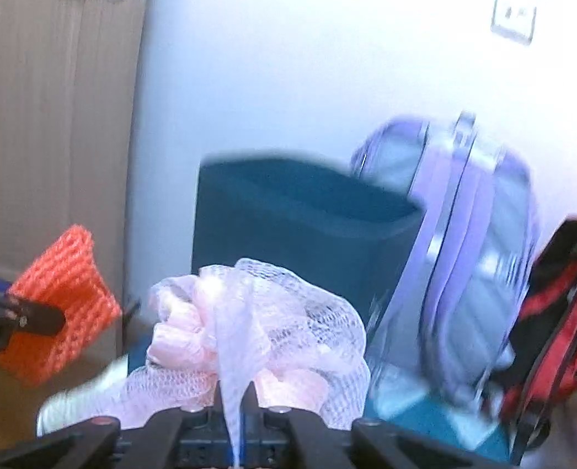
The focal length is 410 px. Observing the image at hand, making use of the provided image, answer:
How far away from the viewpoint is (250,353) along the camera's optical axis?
0.412ft

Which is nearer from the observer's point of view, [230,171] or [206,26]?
[230,171]

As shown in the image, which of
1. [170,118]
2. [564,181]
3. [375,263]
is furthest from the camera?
[170,118]

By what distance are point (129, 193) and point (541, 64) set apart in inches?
38.24

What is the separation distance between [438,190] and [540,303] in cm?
27.9

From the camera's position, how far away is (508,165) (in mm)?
626

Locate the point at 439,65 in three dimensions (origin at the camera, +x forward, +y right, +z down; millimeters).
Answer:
(692, 289, -323)

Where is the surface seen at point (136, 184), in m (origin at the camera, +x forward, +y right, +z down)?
(0.957, -0.368, -0.131)

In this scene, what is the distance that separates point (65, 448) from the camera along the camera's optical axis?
0.219 ft

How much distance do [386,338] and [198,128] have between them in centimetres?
58.2

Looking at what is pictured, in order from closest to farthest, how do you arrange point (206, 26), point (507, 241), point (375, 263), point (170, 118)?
1. point (375, 263)
2. point (507, 241)
3. point (206, 26)
4. point (170, 118)

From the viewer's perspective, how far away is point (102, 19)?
67.3 cm

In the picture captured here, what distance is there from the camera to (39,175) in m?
0.810

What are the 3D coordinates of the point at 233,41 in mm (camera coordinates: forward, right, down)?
(786, -102, -405)

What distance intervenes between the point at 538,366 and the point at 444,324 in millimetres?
170

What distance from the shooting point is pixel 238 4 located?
756 millimetres

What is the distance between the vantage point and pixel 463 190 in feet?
2.050

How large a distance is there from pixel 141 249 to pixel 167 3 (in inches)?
24.50

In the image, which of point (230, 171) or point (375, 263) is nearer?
point (375, 263)

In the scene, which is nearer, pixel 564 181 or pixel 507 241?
pixel 507 241

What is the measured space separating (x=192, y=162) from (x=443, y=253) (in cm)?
56.9

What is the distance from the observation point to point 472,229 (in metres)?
0.597

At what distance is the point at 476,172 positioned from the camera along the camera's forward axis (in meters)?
0.623
